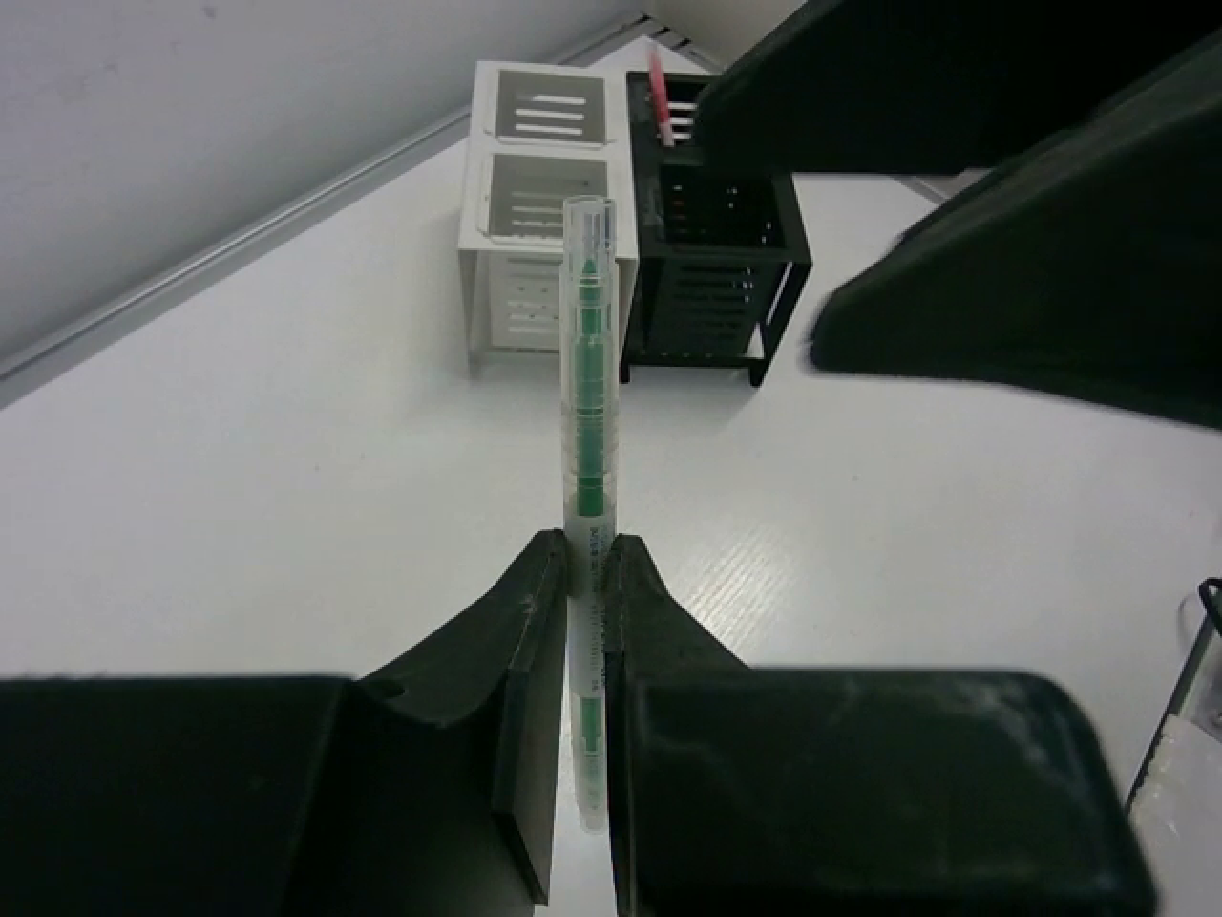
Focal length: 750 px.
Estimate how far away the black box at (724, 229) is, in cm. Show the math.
Actual span ≈ 10.3 cm
Opposite edges: (638, 227), (802, 232)
Span in pixels = √((802 − 638)² + (232 − 227)²) = 164 px
Depth = focal length × actual span ÷ span in pixels = 750 × 10.3 ÷ 164 = 47.1 cm
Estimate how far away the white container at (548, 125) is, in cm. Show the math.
Actual span ≈ 20.0 cm
Opposite edges: (547, 67), (547, 350)
Span in pixels = 350 − 67 = 283 px
Depth = focal length × actual span ÷ span in pixels = 750 × 20.0 ÷ 283 = 53.0 cm
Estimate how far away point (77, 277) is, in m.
0.55
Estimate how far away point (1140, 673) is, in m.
0.47
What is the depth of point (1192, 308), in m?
0.09
